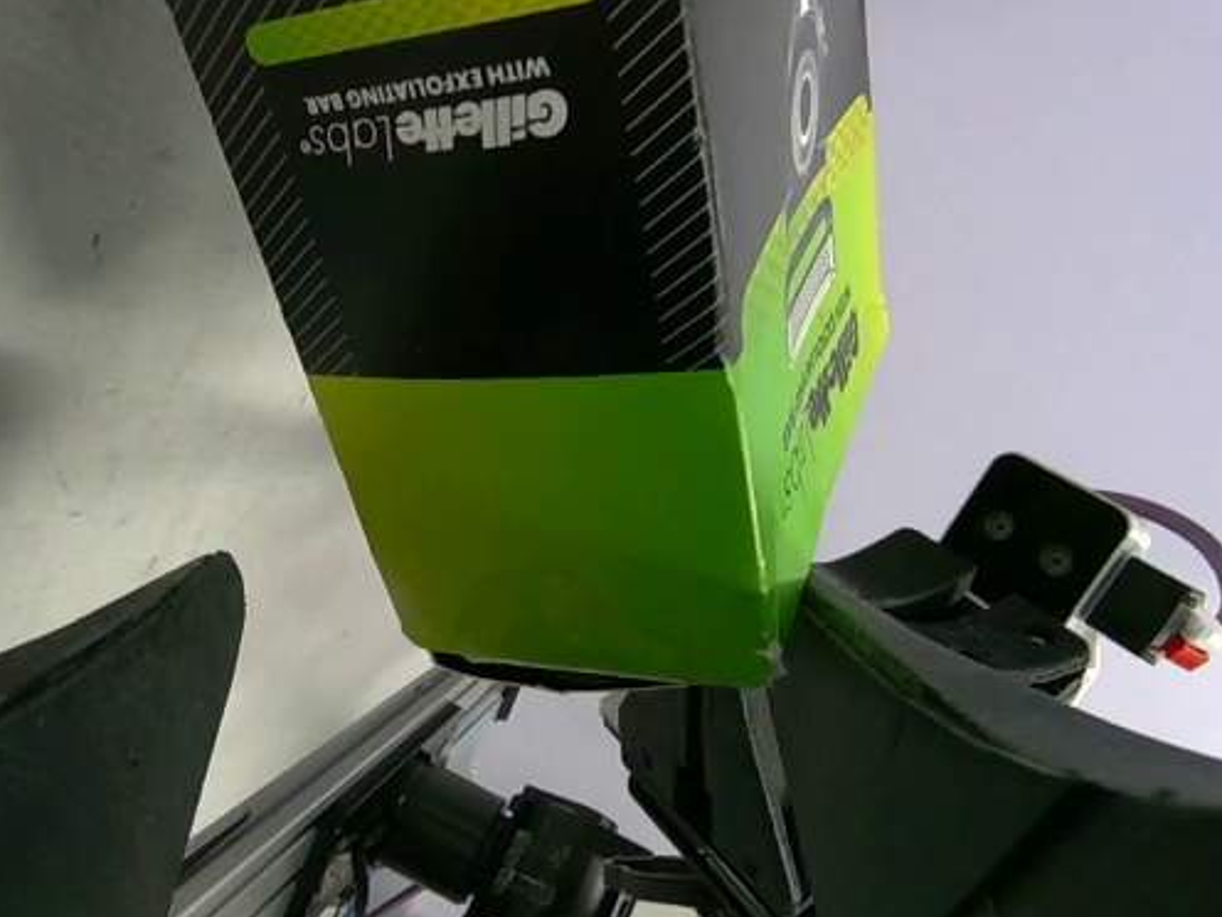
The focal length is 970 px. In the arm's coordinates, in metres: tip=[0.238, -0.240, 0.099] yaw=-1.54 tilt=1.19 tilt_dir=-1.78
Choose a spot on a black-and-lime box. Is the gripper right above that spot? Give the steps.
Black-and-lime box: pixel (543, 107)
Going straight down, the gripper lands at: (57, 390)
Gap right in the image ≈ 0.021 m
Gap up in the image ≈ 0.074 m
Image right, in the arm's axes = (cos(yaw), sin(yaw)) = (cos(-1.54), sin(-1.54)) = (0.031, -1.000)
Image up, in the arm's axes = (-sin(yaw), cos(yaw)) = (1.000, 0.031)
Move = gap right × image right + gap up × image up = 0.021 × (0.031, -1.000) + 0.074 × (1.000, 0.031) = (0.075, -0.019) m
New position = tip + move = (0.238, -0.240) + (0.075, -0.019) = (0.313, -0.259) m
Distance to move = √(0.075² + (-0.019)²) = 0.077 m
Lined up (within 0.02 m)? 0.077 ≥ 0.02, so no
